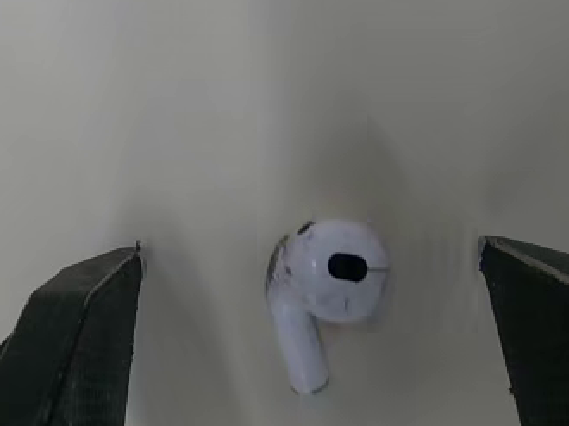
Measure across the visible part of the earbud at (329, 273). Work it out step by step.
Actual span ≈ 2.3 cm
Opposite edges: (279, 346), (363, 224)
Apparent span = √((363 - 279)² + (346 - 224)²) = 148 px
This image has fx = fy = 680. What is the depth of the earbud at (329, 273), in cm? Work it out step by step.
Distance = focal length · actual span / apparent span = 680 · 2.3 / 148 = 10.6 cm
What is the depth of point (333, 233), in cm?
9.7
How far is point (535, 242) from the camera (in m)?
0.103
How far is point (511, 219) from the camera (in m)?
0.102
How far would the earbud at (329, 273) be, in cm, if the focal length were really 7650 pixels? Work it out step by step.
Distance = focal length · actual span / apparent span = 7650 · 2.3 / 148 = 118.9 cm
